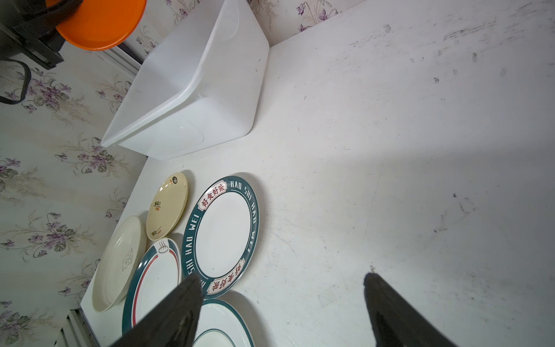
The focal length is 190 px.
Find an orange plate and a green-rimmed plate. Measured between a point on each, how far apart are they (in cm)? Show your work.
Orange plate: at (103, 23), depth ≈ 27.9 cm
Green-rimmed plate: at (220, 236), depth ≈ 33.2 cm
Gap in the image plane ≈ 33.8 cm
Depth gap = 33.2 − 27.9 = 5.3 cm
Total distance = √(gap in the image plane² + depth gap²) = √(33.8² + 5.3²) = 34.2 cm
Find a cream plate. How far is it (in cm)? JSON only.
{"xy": [124, 252], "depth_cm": 50.3}
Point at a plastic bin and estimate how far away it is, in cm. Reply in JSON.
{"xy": [188, 107], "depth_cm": 31.4}
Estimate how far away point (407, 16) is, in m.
0.294
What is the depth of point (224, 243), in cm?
32.1
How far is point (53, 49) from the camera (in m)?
0.277
